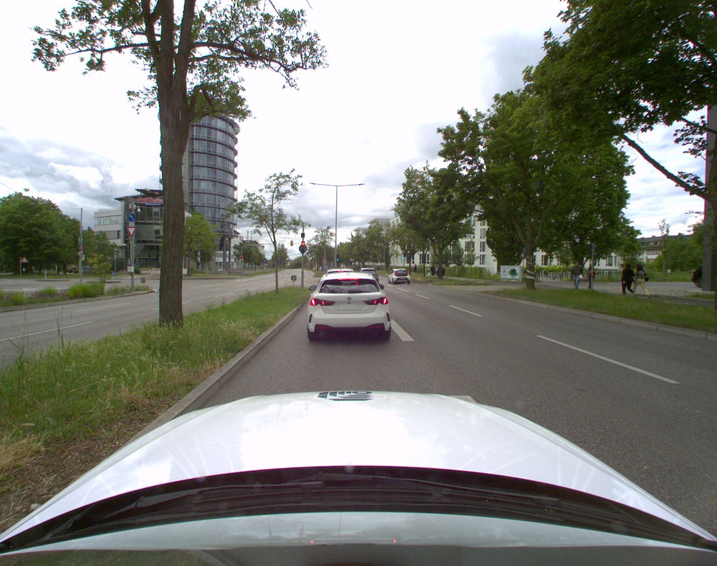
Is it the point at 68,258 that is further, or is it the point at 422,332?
the point at 68,258

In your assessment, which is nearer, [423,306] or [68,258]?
[423,306]

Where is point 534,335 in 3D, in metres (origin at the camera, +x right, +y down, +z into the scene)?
(3.87, 1.13, 7.54)

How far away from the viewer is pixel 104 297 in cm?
1793

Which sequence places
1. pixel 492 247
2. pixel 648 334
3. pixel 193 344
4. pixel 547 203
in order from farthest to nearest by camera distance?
pixel 492 247 > pixel 547 203 > pixel 648 334 > pixel 193 344

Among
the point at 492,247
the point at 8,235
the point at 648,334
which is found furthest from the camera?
the point at 8,235

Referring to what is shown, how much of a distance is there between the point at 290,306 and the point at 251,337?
16.7ft

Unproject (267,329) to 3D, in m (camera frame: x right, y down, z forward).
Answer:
(-2.19, 1.09, 7.73)

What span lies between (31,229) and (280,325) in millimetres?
56595

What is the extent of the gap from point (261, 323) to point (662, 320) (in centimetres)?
969

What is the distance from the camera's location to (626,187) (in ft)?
99.4

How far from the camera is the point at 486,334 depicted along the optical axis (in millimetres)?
7725

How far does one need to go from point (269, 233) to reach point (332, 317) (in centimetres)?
1043

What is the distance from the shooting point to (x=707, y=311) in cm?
896

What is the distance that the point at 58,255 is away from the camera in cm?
4896

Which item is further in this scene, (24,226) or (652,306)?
(24,226)

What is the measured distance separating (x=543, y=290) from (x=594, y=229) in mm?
20673

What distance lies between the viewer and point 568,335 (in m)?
7.67

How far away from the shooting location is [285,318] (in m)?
9.28

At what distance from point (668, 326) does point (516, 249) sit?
25.7 m

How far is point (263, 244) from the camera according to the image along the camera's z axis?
57.0 m

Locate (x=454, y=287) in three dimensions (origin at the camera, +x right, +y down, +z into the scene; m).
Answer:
(7.03, 0.30, 24.70)

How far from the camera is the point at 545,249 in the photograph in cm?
3426
